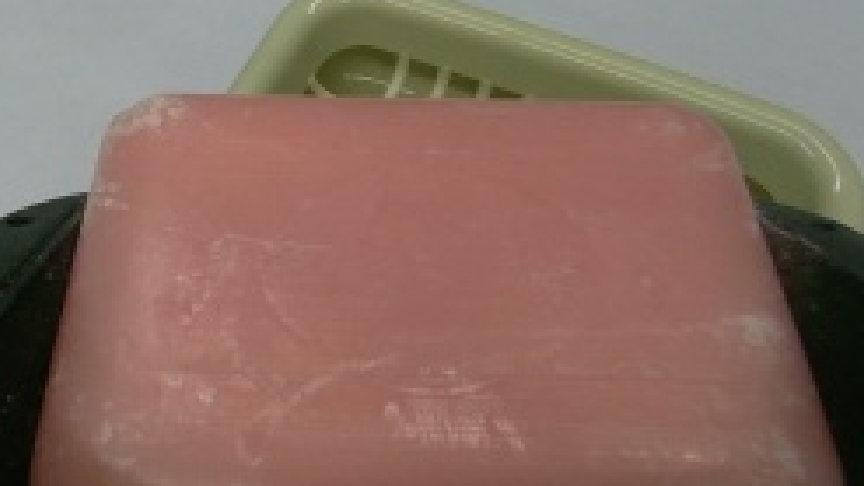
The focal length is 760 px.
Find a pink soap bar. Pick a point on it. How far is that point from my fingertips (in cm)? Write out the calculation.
Where the fingertips would meet: pixel (405, 253), depth ≈ 11.2 cm
Pink soap bar: pixel (432, 358), depth ≈ 7.1 cm
Forward = object depth − fingertip depth = 7.1 − 11.2 = -4.1 cm
Right of the fingertips ≈ -0.1 cm
Down from the fingertips ≈ 0.7 cm
Distance = √(forward² + right² + down²) = √((-4.1)² + (-0.1)² + 0.7²) = 4.2 cm
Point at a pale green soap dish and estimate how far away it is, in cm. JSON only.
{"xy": [369, 40], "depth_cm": 17.4}
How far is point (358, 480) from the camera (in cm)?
6.5
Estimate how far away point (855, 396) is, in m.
0.07
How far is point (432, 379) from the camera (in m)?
0.07
